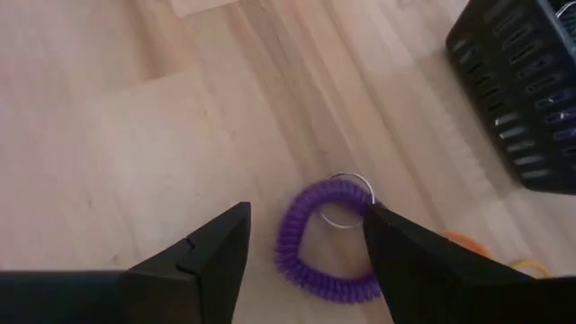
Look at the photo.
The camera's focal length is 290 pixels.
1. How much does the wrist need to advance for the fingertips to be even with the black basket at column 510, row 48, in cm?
~2.4 cm
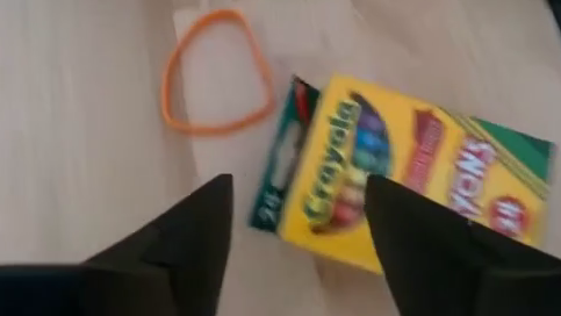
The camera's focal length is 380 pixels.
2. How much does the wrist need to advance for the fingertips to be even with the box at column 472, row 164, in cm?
~3.8 cm
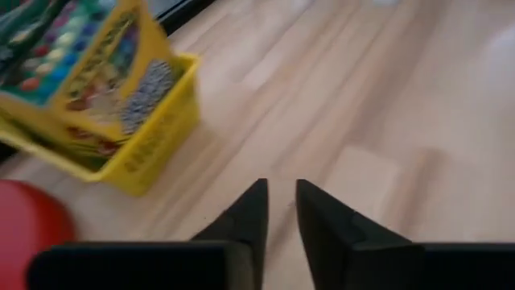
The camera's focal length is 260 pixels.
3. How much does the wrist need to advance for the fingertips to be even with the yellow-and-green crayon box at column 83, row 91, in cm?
~3.6 cm
